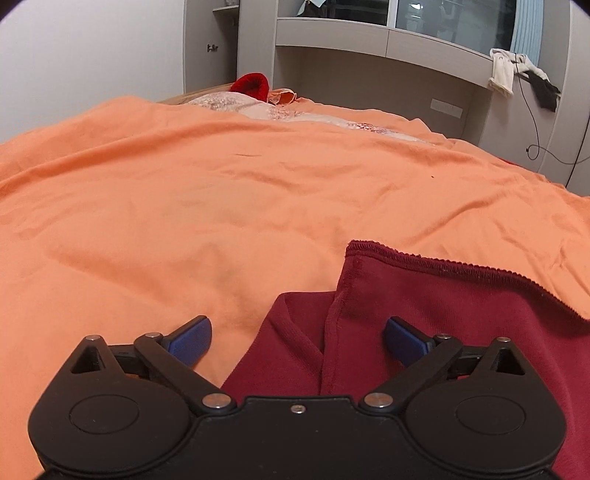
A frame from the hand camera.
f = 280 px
Q: Identify the one closer to the camera: the spot at [170, 53] or the spot at [221, 196].
A: The spot at [221, 196] is closest.
Q: Please determine how far apart the spot at [306, 220] and the spot at [152, 243] are. Round it.
A: It's about 14 cm.
Q: Tell me by how much the spot at [400, 40] is farther from the camera than the spot at [120, 170]. Round it.
A: It's 83 cm deeper.
